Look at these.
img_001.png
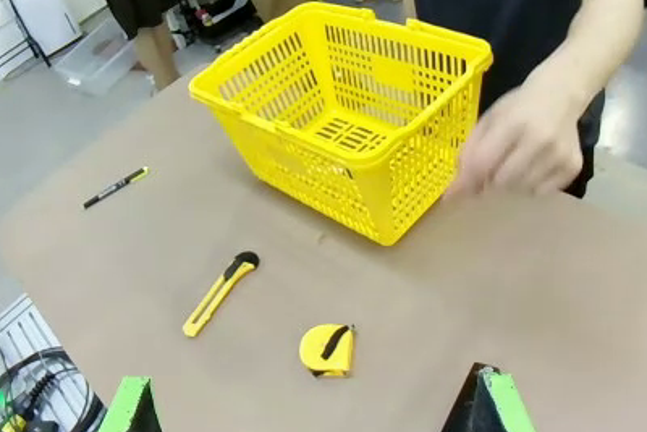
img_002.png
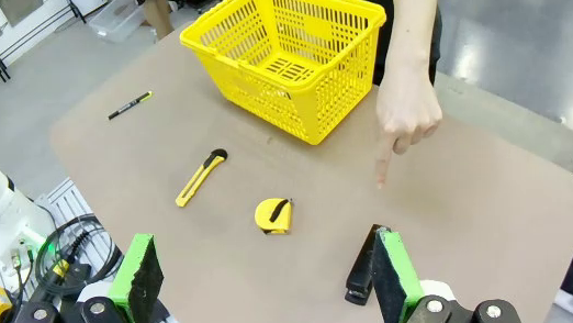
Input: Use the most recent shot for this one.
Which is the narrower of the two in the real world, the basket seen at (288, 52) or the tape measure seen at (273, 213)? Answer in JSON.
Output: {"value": "tape measure"}
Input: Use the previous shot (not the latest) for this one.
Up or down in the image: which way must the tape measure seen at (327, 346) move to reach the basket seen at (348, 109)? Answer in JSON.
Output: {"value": "up"}
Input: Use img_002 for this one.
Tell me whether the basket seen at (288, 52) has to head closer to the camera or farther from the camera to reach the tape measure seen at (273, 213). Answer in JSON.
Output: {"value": "closer"}
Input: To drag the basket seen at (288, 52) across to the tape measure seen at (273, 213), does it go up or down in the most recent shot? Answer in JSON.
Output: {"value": "down"}
